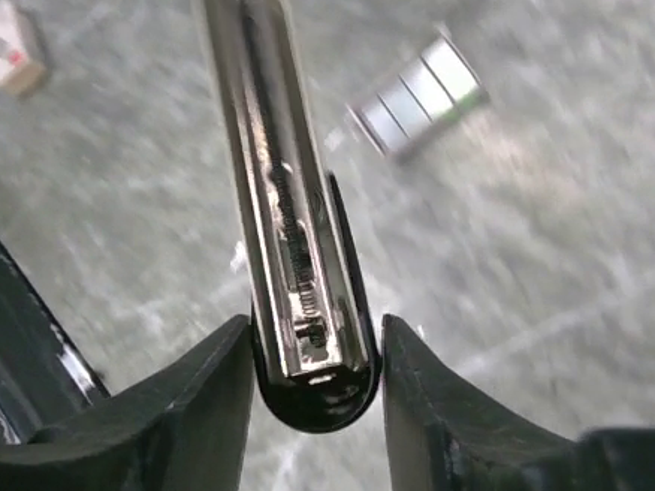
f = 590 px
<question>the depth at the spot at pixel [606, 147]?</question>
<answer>Roughly 9.3 inches</answer>
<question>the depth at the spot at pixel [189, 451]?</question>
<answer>Roughly 3.6 inches</answer>
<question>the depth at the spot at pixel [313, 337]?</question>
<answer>Roughly 5.2 inches</answer>
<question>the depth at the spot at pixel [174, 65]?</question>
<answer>Roughly 13.2 inches</answer>
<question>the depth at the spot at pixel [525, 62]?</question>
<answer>Roughly 10.0 inches</answer>
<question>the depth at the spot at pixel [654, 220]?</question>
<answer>Roughly 8.9 inches</answer>
